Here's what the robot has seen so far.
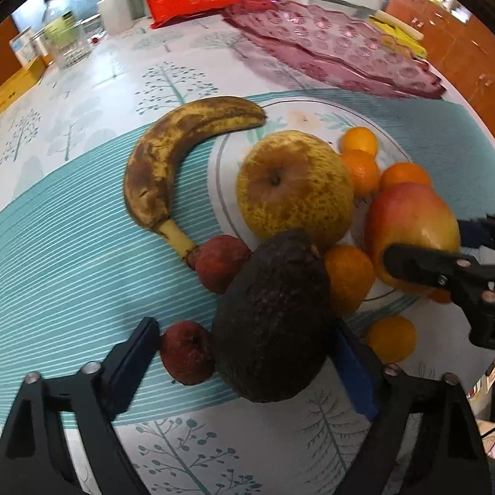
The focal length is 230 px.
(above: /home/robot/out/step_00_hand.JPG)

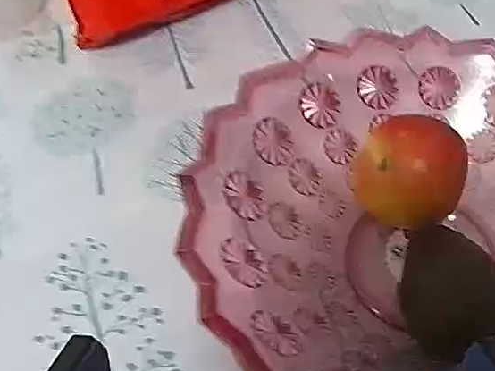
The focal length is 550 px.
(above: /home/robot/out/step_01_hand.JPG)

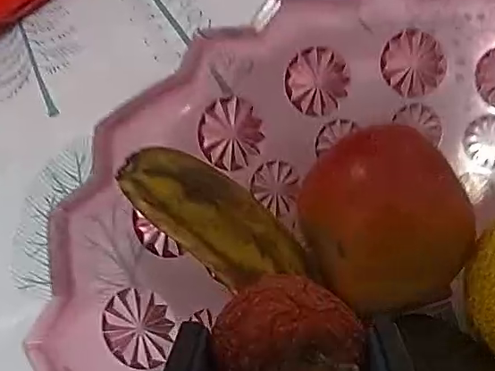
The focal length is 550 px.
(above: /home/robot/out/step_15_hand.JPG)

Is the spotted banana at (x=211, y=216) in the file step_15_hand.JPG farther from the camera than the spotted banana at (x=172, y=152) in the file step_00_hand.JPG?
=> Yes.
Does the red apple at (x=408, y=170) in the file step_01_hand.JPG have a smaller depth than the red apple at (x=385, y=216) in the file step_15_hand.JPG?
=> No.
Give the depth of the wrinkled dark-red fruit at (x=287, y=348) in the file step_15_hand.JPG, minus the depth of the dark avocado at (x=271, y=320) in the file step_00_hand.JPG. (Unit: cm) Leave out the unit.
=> 2.5
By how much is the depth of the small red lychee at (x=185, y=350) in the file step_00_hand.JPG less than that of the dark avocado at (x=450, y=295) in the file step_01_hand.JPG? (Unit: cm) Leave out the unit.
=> 15.0
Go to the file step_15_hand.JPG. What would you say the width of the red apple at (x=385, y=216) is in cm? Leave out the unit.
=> 5.9
